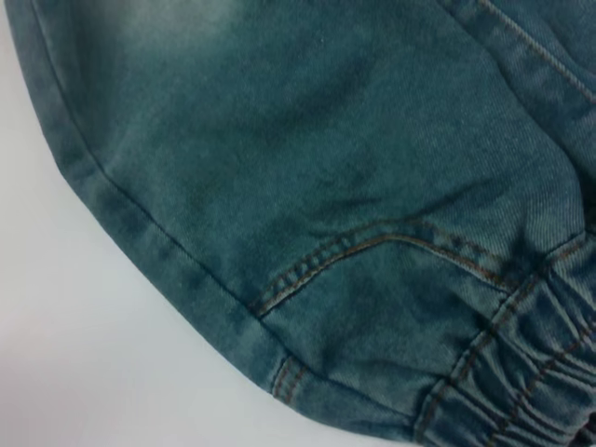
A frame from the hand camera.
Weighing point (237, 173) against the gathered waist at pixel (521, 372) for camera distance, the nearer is the gathered waist at pixel (521, 372).
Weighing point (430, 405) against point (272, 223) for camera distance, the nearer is point (430, 405).
